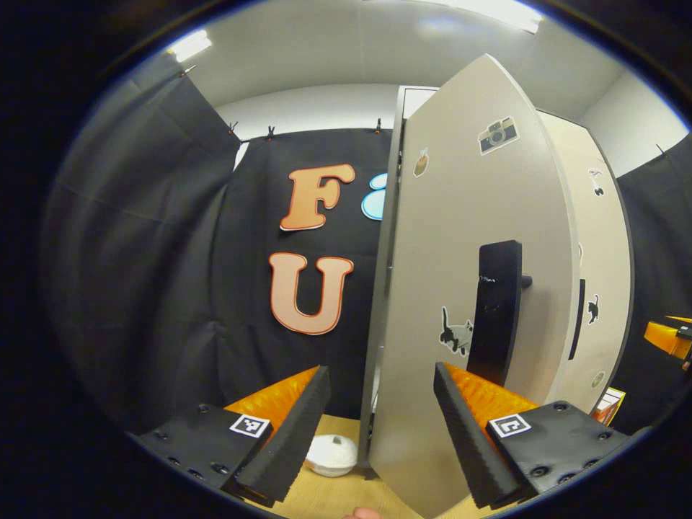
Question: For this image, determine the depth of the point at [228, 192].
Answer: Approximately 94.5 centimetres.

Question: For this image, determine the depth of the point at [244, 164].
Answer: Approximately 102.2 centimetres.

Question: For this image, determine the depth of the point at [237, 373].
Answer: Approximately 85.9 centimetres.

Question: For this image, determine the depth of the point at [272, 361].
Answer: Approximately 92.5 centimetres.

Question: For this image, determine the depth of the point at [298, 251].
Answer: Approximately 91.8 centimetres.

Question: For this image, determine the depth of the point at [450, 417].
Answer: Approximately 8.6 centimetres.

